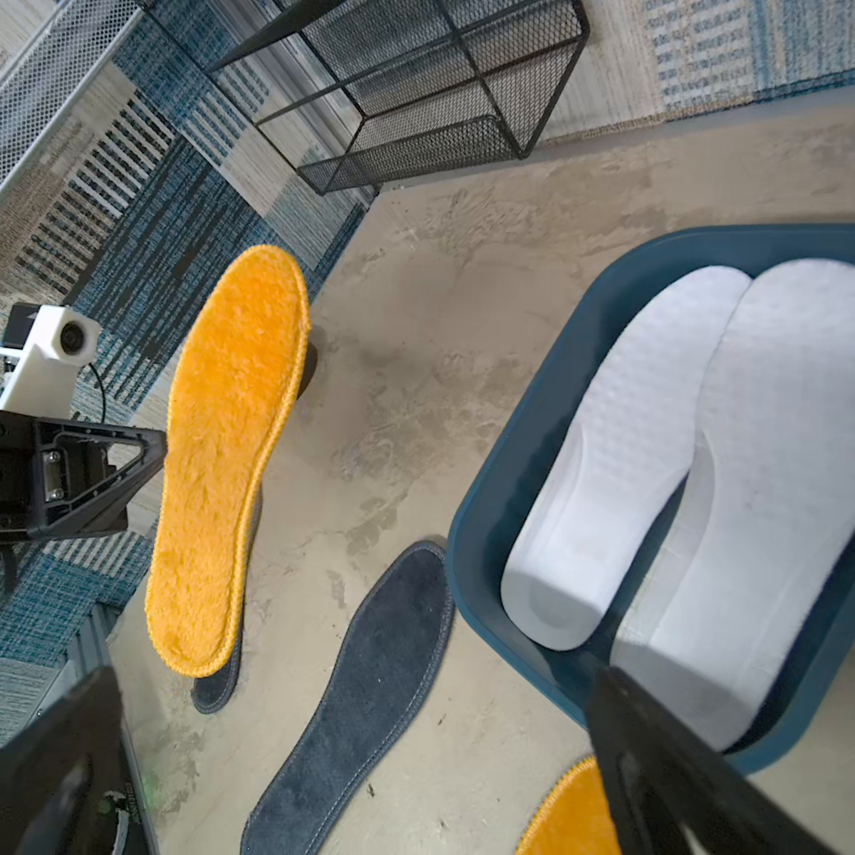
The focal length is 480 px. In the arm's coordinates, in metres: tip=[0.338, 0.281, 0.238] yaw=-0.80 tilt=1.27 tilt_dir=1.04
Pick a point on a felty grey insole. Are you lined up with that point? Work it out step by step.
Felty grey insole: at (381, 681)
Going straight down, the gripper lands at: (661, 796)
Offset right in the image ≈ -0.157 m
Offset up in the image ≈ 0.069 m
Image right, in the arm's axes = (cos(yaw), sin(yaw)) = (cos(-0.80), sin(-0.80)) = (0.697, -0.717)
Image up, in the arm's axes = (-sin(yaw), cos(yaw)) = (0.717, 0.697)
Move = offset right × image right + offset up × image up = -0.157 × (0.697, -0.717) + 0.069 × (0.717, 0.697) = (-0.060, 0.161) m
Target = tip + move = (0.338, 0.281) + (-0.060, 0.161) = (0.278, 0.442) m
Distance to move = √((-0.060)² + 0.161²) = 0.172 m
Lined up (within 0.02 m)? 0.172 ≥ 0.02, so no
